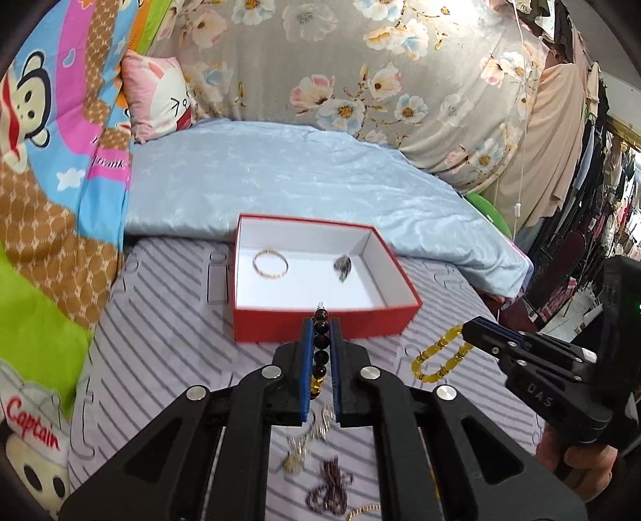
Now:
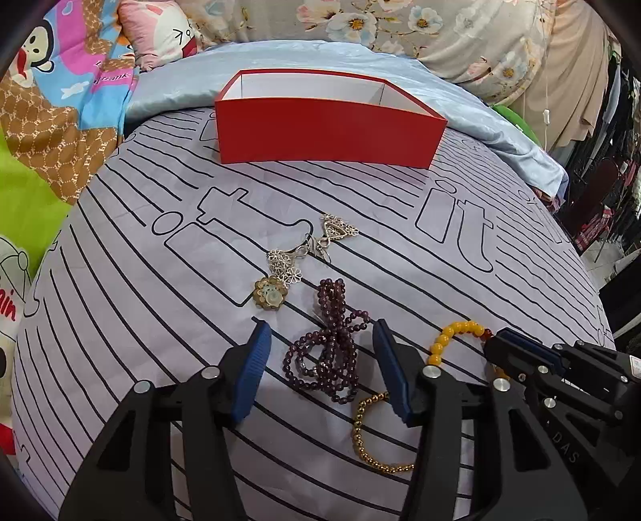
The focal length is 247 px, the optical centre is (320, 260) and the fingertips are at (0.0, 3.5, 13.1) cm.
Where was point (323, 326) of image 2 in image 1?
[326, 481]
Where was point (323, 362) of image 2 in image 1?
[328, 498]
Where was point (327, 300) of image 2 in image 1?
[328, 470]
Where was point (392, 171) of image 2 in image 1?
[370, 346]
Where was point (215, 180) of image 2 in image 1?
[234, 366]
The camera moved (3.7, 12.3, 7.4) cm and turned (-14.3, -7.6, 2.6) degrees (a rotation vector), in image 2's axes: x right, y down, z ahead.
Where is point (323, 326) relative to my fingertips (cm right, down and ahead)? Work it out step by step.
In image 1: (326, 481)
Lens distortion: too large to triangulate
Depth ~ 13.2 cm
Right of the camera = (x - centre x) * depth / focal length = (323 - 320) * 13.2 / 247 = 0.2 cm
Down from the camera = (y - centre y) * depth / focal length = (326 - 260) * 13.2 / 247 = 3.5 cm
From the fingertips = (right, down, depth) - fingertips = (0.2, 3.5, 13.2) - (0.0, 3.5, 13.1) = (0.2, 0.0, 0.1) cm
Between the fingers? yes
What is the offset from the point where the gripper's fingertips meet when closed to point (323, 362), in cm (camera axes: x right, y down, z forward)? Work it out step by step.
In image 1: (328, 498)
Lens distortion: too large to triangulate
Depth ~ 11.8 cm
Right of the camera ~ 0.1 cm
Down from the camera ~ 5.2 cm
From the fingertips = (right, down, depth) - fingertips = (0.1, 5.2, 11.8) - (0.0, 3.5, 13.1) = (0.1, 1.7, -1.3) cm
Between the fingers? maybe
